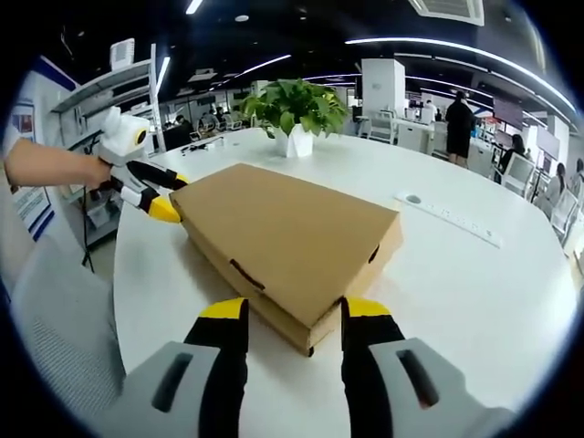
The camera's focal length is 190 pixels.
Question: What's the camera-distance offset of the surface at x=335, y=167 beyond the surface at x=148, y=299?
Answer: 15.0 inches

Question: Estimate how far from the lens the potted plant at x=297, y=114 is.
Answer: 22.1 inches

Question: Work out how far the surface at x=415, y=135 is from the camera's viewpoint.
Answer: 89.8 inches

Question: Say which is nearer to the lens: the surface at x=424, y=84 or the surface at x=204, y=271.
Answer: The surface at x=204, y=271

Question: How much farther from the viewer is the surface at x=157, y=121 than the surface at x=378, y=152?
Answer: 29.6 inches

